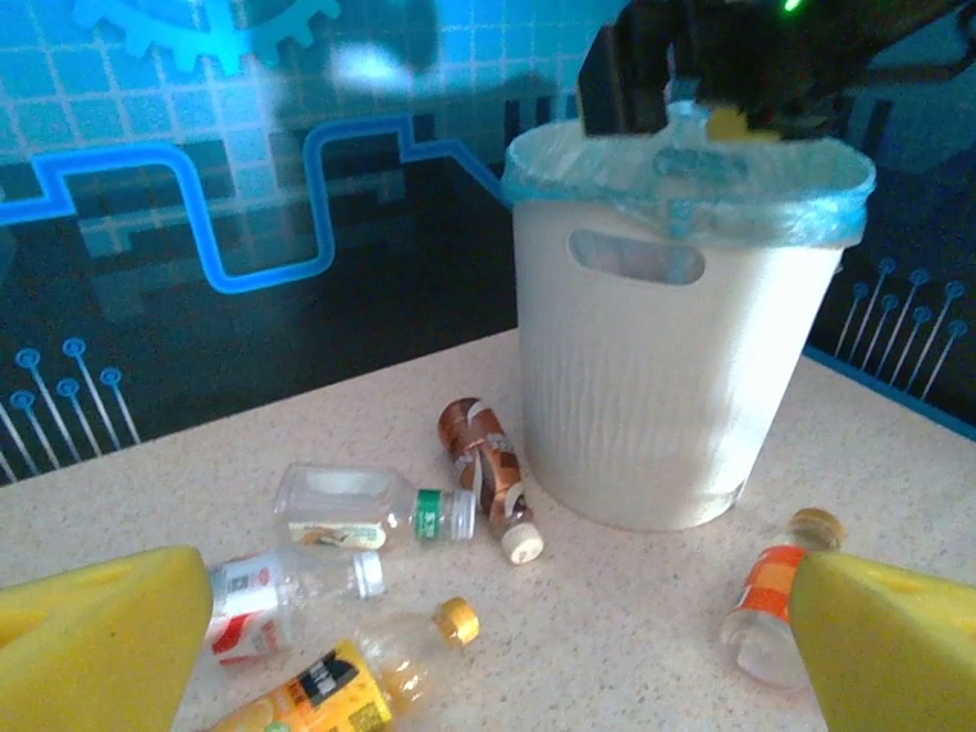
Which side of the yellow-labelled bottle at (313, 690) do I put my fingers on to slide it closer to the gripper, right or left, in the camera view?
Left

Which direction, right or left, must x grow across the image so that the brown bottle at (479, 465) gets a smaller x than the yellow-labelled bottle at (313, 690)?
Left

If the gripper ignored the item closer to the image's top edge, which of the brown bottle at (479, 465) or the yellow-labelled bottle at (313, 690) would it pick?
The yellow-labelled bottle

